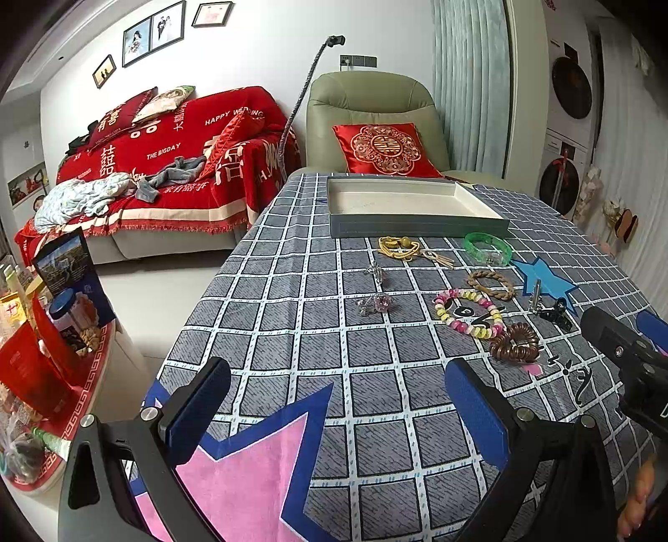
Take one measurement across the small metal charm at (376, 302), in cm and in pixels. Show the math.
True size ≈ 3.2 cm
Edge pixels: (358, 306), (391, 300)
Size in the image = √((391 - 358)² + (306 - 300)²) = 34 px
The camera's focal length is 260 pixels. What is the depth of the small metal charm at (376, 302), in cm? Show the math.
Distance = focal length · true size / size in the image = 260 · 3.2 / 34 = 24.5 cm
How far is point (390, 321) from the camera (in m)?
0.224
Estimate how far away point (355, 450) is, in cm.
13.6
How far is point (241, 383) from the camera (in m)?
0.176
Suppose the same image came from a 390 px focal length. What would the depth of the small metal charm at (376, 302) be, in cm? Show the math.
Distance = focal length · true size / size in the image = 390 · 3.2 / 34 = 36.7 cm
